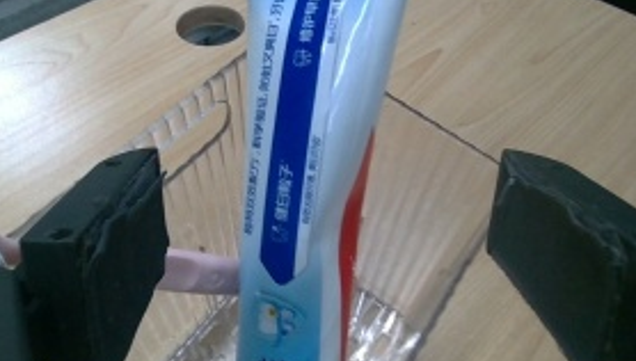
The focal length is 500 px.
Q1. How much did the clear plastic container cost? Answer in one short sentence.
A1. I can't tell from the photo how much it cost.

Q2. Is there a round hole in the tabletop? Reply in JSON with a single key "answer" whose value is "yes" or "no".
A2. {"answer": "yes"}

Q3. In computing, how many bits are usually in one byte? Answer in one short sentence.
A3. One byte usually has eight bits.

Q4. So how far away from us is the toothpaste tube at [316, 179] in this picture (centimeters)? A rough figure will do. Number only.
A4. 14

Q5. Let me check the distance from the toothpaste tube at [316, 179] to the point at [213, 341]. Answer in centimeters. A rough figure will do. Number only.
A5. 11

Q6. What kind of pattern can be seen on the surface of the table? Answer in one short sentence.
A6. The table has a light wood-grain pattern.

